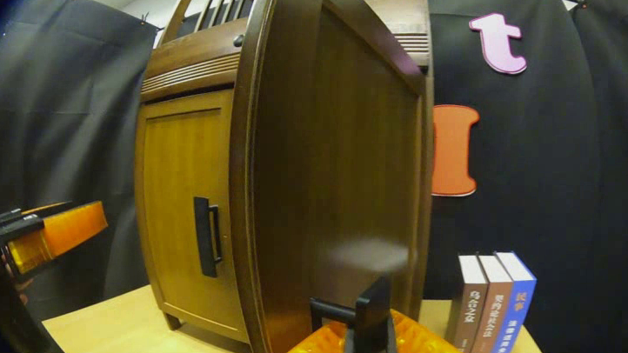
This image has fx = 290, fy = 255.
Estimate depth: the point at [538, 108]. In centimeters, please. Roughly 65.0 cm from the viewpoint.
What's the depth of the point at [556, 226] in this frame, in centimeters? Roughly 62.9 cm.
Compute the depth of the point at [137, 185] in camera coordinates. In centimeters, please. Roughly 50.4 cm.
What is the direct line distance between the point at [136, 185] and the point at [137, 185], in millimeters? About 6 mm, straight-line.
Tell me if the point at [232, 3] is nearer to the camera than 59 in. yes
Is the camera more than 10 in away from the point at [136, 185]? yes
